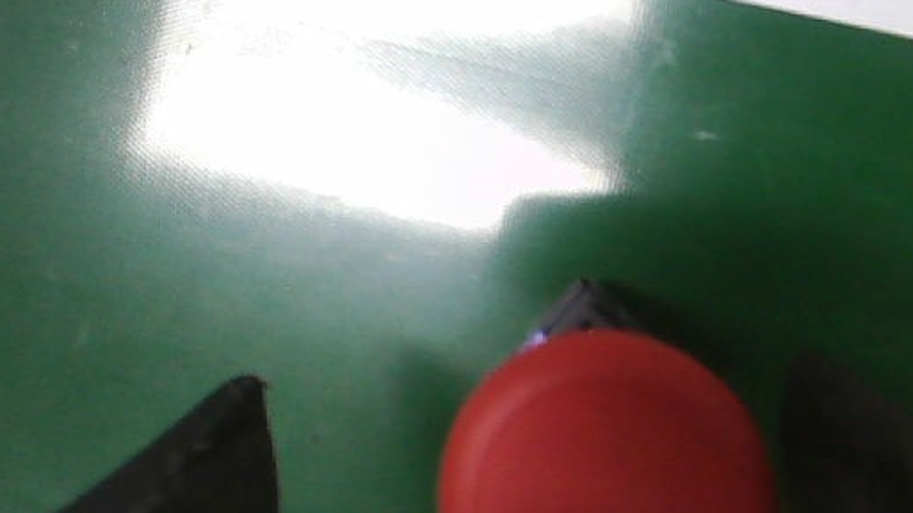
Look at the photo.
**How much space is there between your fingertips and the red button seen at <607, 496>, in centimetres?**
The fingertips are 2.2 cm from the red button seen at <607, 496>.

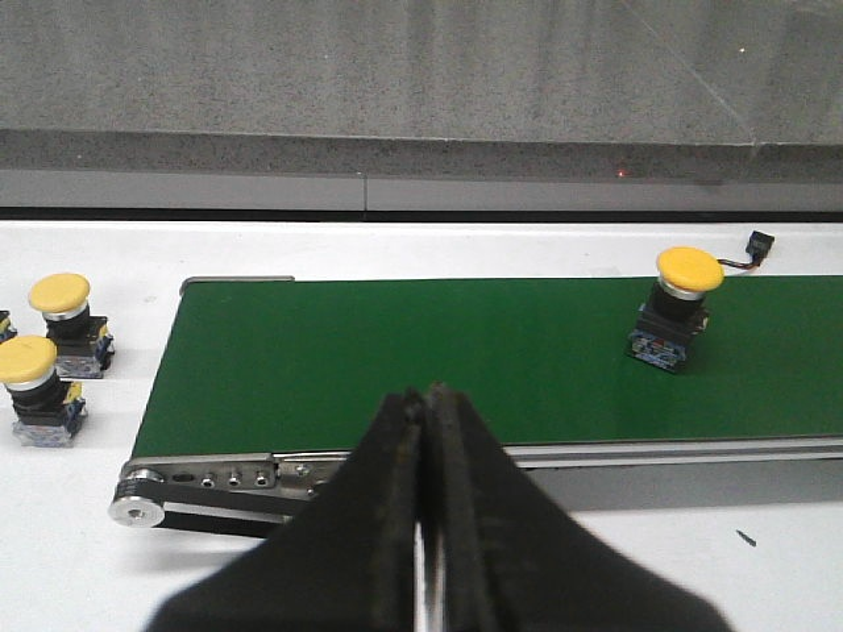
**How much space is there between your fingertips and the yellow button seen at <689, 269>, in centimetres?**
The fingertips are 33.0 cm from the yellow button seen at <689, 269>.

